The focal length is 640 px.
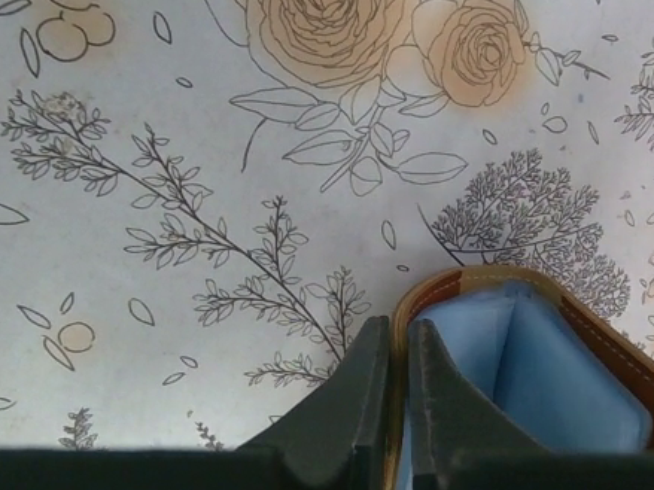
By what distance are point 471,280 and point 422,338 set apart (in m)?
0.06

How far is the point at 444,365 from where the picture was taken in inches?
4.33

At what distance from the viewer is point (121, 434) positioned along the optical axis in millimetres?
160

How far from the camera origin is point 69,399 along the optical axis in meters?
0.15

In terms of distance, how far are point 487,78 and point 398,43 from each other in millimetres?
27

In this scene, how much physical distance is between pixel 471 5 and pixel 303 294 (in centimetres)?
8.2

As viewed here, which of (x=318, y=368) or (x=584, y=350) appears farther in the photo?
(x=318, y=368)

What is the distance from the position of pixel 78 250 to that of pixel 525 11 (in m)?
0.12

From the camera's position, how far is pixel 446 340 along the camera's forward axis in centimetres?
16.2

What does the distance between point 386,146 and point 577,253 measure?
0.08m

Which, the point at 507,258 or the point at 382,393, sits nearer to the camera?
the point at 382,393

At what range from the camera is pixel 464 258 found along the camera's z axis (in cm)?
17.8

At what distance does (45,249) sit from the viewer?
138 millimetres

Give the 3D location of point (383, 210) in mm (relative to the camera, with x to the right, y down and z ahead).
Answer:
(15, -9, 163)

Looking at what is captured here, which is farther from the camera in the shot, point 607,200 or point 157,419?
point 607,200

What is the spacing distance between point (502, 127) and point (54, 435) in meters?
0.13

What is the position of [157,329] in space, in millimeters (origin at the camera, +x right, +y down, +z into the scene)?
(-38, 20, 153)

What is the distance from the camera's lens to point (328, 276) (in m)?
0.16

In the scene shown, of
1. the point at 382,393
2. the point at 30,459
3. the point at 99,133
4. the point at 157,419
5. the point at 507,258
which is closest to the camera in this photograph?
the point at 30,459

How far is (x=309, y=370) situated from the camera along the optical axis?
173mm

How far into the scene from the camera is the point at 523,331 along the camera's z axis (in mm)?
165

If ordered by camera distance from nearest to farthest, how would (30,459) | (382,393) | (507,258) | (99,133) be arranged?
1. (30,459)
2. (382,393)
3. (99,133)
4. (507,258)

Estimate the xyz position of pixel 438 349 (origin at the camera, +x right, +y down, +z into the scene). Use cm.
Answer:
(2.1, 2.0, 11.9)
